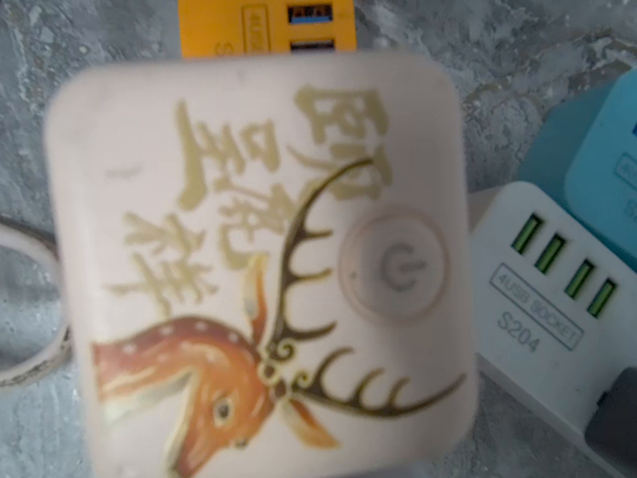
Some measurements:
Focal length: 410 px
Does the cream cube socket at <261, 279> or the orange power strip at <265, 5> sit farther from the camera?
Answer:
The orange power strip sits farther back.
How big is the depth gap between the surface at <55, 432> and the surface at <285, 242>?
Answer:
Around 3.1 inches deeper.
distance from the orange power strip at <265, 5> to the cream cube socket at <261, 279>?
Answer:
About 3.7 inches.
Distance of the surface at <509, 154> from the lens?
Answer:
It's about 6.3 inches away.
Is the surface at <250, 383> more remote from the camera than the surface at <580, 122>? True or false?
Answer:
False.
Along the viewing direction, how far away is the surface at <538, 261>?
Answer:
It's roughly 5.0 inches from the lens.
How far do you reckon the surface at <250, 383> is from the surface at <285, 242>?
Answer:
Best guess: 0.7 inches.
